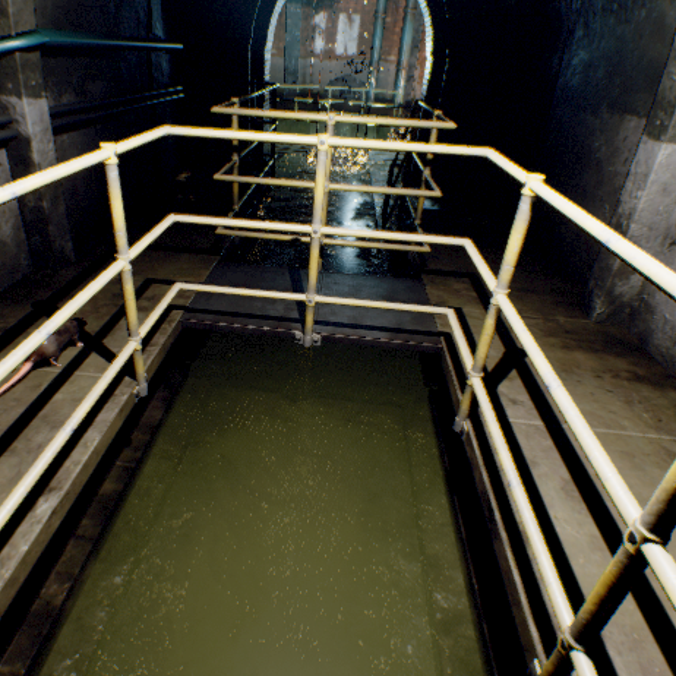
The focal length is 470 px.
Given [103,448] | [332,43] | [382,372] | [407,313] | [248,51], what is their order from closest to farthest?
[103,448] → [407,313] → [382,372] → [248,51] → [332,43]

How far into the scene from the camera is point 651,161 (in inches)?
124

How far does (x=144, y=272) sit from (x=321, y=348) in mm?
1920

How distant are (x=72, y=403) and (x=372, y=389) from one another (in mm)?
2630

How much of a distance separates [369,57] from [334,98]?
2321mm

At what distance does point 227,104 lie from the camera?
3.74m

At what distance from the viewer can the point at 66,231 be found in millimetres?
3604

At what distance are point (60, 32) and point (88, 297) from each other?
284cm

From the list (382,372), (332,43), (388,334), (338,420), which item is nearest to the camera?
(388,334)

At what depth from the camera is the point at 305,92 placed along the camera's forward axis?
22214mm

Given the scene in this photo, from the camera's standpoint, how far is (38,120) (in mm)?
3082

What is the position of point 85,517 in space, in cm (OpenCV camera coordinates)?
(-144, 101, 255)

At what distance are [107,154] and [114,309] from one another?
5.08 feet

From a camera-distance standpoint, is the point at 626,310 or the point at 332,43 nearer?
the point at 626,310

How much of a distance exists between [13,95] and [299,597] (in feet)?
12.0

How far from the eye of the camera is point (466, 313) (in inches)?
143

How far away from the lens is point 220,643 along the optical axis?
7.84 ft

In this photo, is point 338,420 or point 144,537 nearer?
point 144,537

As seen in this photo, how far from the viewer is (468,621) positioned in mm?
2543

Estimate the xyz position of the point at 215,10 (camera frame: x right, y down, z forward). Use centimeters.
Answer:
(-219, -580, 794)

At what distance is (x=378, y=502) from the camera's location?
3.27m

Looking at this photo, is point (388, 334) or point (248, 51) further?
point (248, 51)

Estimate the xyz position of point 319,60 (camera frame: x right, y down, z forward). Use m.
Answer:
(-0.96, -13.07, 21.66)
